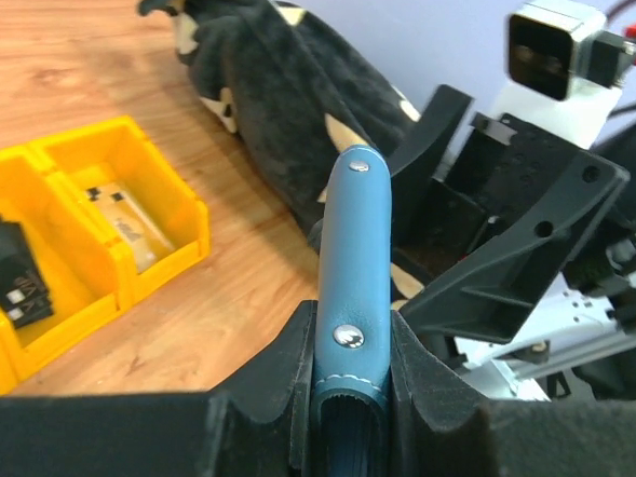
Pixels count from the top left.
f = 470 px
Prompt: hey which is further back, pixel (386,336) or pixel (474,261)
Answer in a sentence.
Response: The more distant is pixel (474,261).

Prompt: farther from camera: pixel (429,275) or pixel (342,221)? Answer in a sentence.
Response: That would be pixel (429,275).

Prompt: How far apart are pixel (523,13) and pixel (205,117) in real space, point to point? Tell me briefly.
Response: approx 59.3 centimetres

Prompt: Given 38 centimetres, is pixel (58,9) nearer the camera than that?
Response: No.

Prompt: Please tell me the depth of pixel (205,117) as seen from the camera. Answer in a sentence.
Response: Its depth is about 74.5 centimetres.

Prompt: What's the straight distance from pixel (386,336) over to pixel (58,9)? Tell me briefly.
Response: Roughly 74.7 centimetres.

